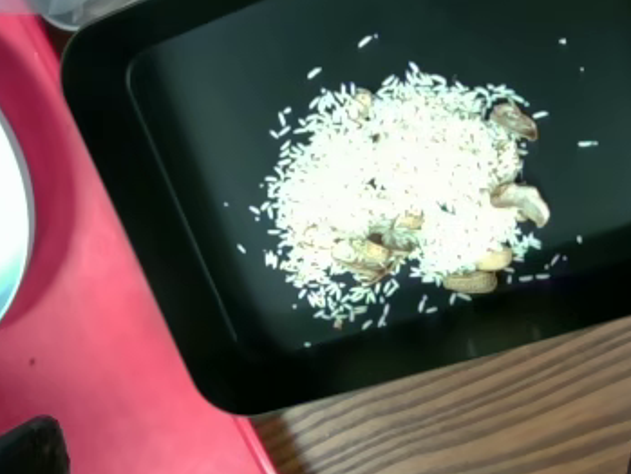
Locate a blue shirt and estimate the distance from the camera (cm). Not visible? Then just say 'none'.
none

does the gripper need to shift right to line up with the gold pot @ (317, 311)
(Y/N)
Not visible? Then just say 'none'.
none

